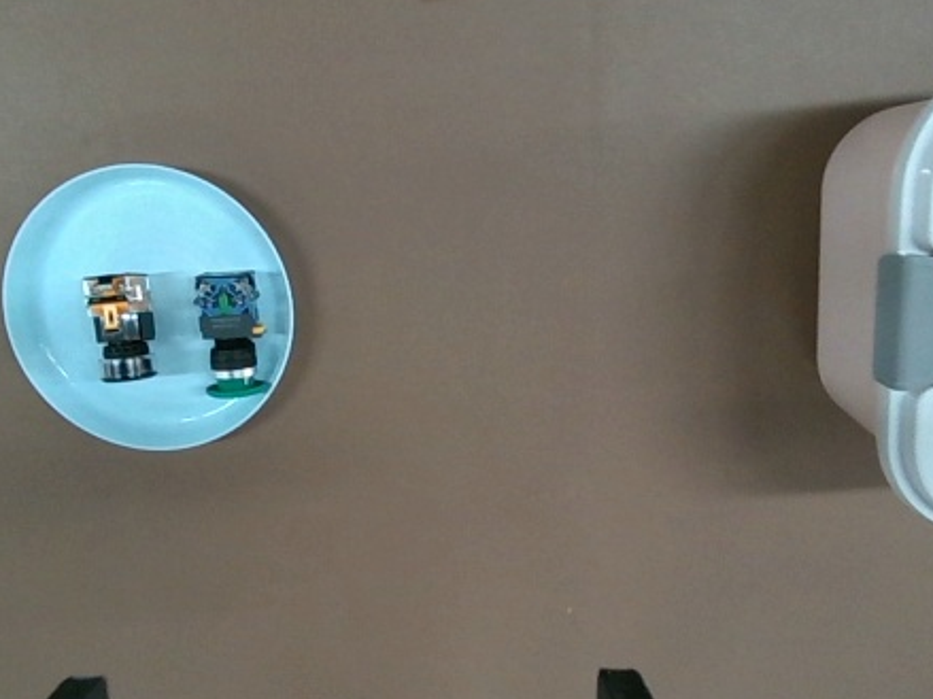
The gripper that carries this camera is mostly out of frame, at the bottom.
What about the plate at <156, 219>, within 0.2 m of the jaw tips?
No.
